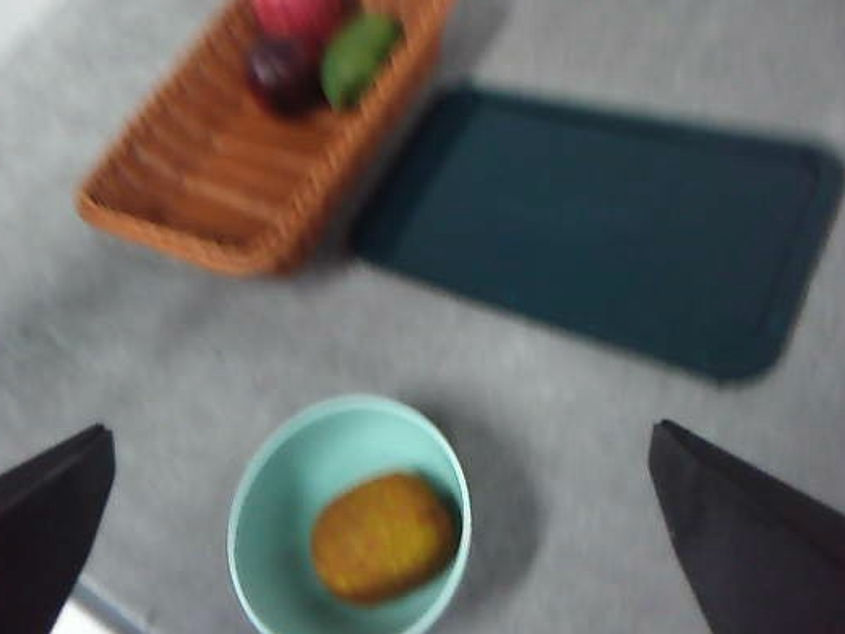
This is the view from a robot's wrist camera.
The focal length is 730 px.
Q: Required end-effector translation to the bowl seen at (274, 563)? A rough figure will do.
A: left 0.05 m / down 0.20 m / forward 0.19 m
Q: How far are the pincers' tips from the dark rectangular plate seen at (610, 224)? A rough figure will do.
A: 0.35 m
